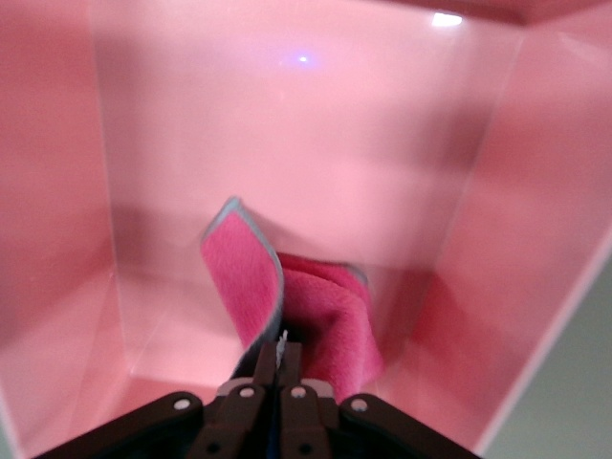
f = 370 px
### Tell me how far it is between point column 65, row 77 and the cloth at column 315, row 307.
18.0 cm

### How far do you reckon point column 125, row 407 is from point column 68, row 31?
26.1 cm

### How far back from the lens is point column 283, row 116?
20.9 cm

### Determine whether the cloth at column 315, row 307 is positioned at a distance of less than 44 cm from the camera. Yes or no?
yes

